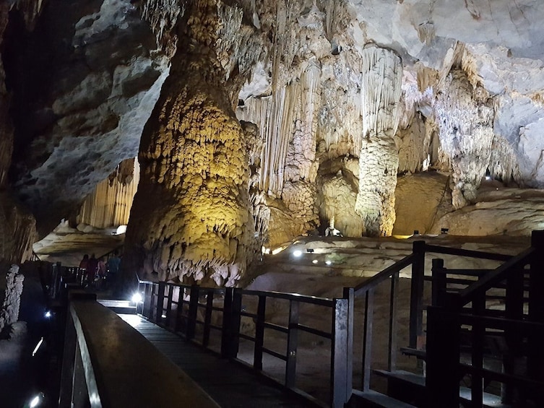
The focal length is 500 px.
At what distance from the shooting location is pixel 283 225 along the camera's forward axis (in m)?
23.4

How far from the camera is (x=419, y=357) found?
410cm

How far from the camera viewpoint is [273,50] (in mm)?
19672

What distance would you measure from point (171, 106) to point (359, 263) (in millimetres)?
7077

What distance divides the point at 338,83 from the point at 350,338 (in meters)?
22.5

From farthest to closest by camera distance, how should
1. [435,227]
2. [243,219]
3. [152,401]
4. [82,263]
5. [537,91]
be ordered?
[435,227]
[537,91]
[82,263]
[243,219]
[152,401]

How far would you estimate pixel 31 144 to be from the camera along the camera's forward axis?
16852 mm

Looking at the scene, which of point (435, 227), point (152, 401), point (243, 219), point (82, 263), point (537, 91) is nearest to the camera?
point (152, 401)

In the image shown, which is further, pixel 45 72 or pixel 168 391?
pixel 45 72

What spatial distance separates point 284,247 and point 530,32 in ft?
38.3

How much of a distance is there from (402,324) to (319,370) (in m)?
3.82

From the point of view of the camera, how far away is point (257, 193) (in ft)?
65.6

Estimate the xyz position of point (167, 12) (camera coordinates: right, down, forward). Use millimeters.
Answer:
(-3035, -5562, 14760)

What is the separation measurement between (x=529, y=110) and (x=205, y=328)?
66.0 feet

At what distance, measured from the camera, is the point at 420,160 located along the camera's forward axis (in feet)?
91.7

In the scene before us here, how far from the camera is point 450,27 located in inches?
699

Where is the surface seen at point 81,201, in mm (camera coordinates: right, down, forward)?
(-8105, -123, 21788)

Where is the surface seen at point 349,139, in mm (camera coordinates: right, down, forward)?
(4207, -3533, 27189)

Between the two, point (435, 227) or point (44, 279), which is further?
point (435, 227)

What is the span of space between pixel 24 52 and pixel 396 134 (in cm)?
1808

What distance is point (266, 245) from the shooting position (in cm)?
2130

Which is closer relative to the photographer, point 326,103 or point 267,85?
point 267,85

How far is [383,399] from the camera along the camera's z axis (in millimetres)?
3648
